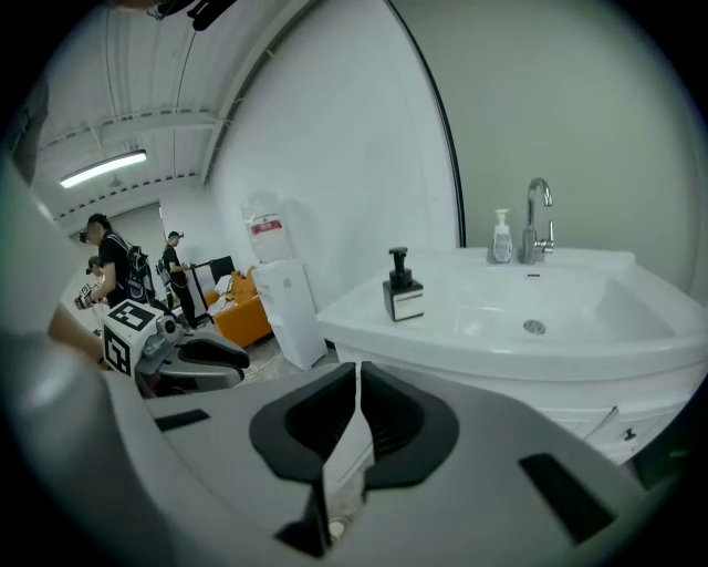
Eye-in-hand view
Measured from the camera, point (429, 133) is 0.479 m away.
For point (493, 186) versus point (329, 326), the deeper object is point (493, 186).
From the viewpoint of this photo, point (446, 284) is 0.417 m away.
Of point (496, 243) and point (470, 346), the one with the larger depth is point (496, 243).
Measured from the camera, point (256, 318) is 1.486 m away.
